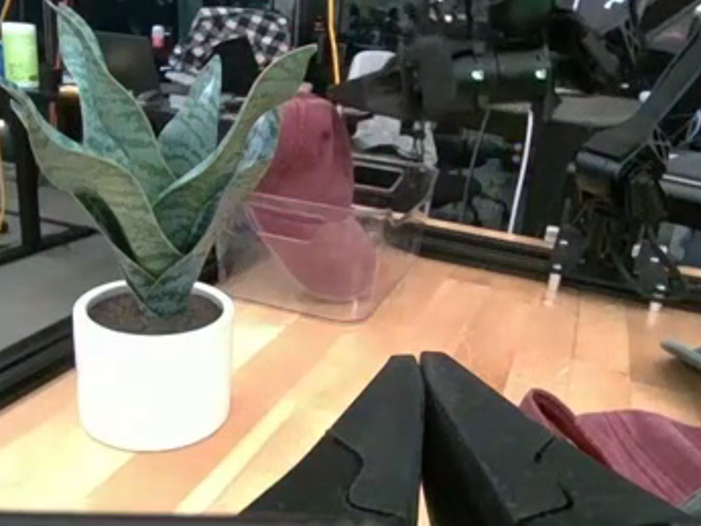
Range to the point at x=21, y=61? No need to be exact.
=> That's 2.32 m.
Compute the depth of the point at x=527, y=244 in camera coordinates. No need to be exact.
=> The depth is 0.77 m.
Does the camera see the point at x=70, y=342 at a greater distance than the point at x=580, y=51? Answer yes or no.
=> No.
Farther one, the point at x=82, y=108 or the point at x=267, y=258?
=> The farther one is the point at x=267, y=258.
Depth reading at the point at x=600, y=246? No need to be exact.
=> I'd say 0.71 m.
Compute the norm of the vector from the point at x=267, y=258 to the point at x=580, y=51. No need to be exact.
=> It comes to 0.34 m.
